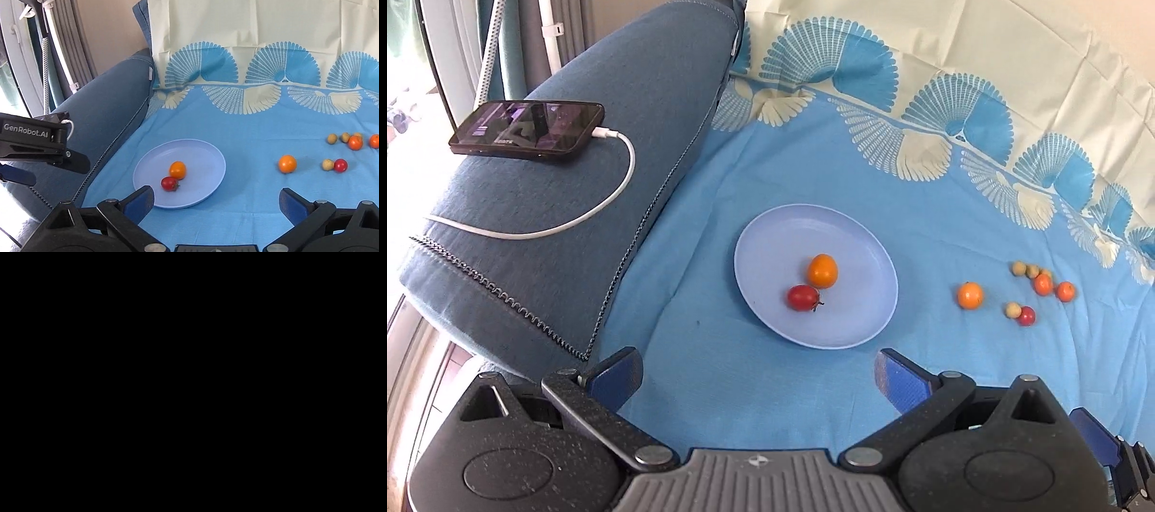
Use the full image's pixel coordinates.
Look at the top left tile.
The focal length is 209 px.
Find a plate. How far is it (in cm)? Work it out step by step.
Location: (213, 154)
Endpoints: (134, 187), (225, 160)
Apparent span = √((225 - 134)² + (187 - 160)²) = 95 px
Physical span ≈ 19.1 cm
Distance from the camera = focal length × physical span / apparent span = 209 × 19.1 / 95 = 42.0 cm
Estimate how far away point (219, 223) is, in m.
0.331
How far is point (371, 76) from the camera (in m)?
0.581
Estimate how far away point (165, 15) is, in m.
0.624
